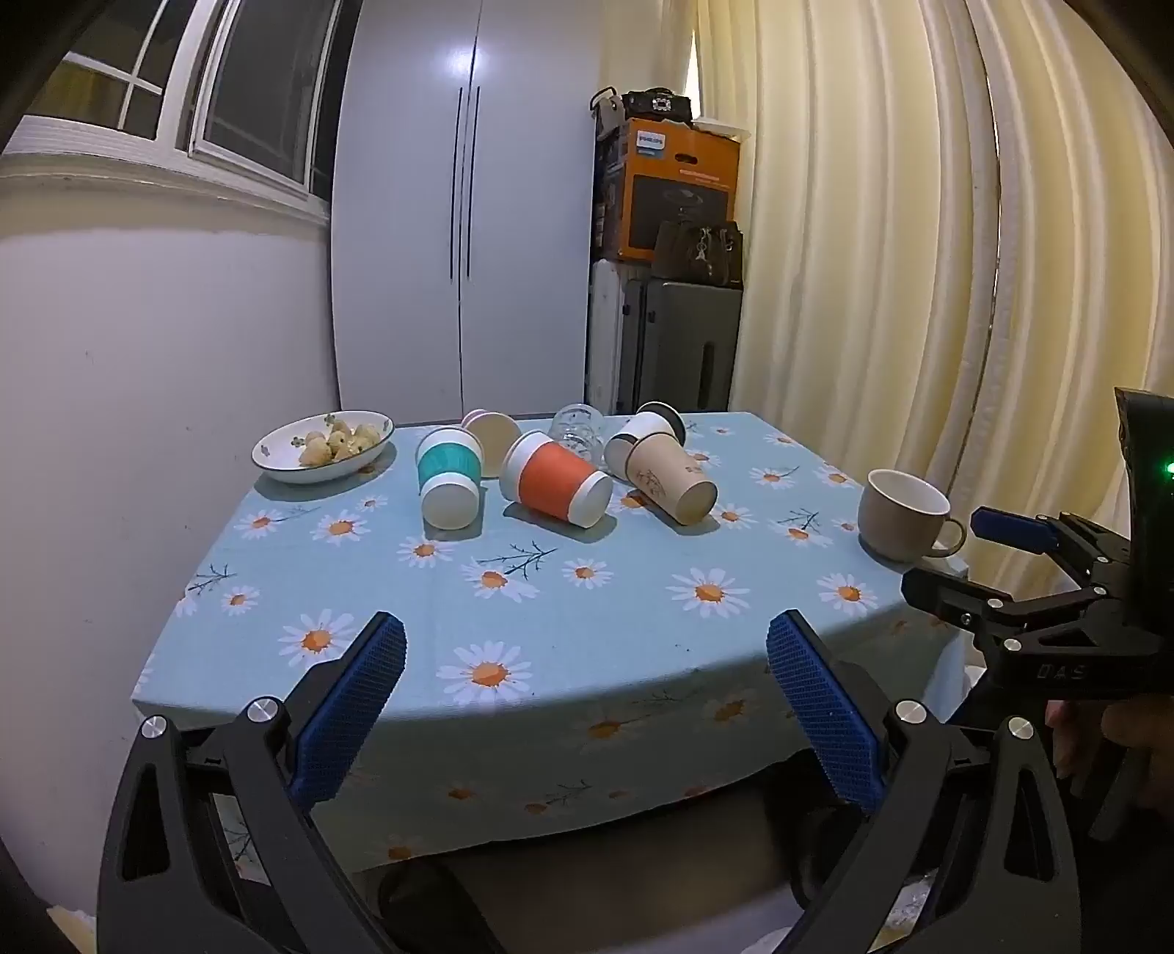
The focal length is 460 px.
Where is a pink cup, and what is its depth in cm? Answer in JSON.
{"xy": [489, 430], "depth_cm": 49.6}
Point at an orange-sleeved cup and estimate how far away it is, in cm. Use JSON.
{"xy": [555, 480], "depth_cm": 41.3}
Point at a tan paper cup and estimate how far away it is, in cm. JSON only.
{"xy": [672, 478], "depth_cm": 43.4}
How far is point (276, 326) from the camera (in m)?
1.001
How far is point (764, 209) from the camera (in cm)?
114.5
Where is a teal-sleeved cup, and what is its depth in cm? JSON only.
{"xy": [445, 478], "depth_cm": 39.4}
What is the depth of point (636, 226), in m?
1.339
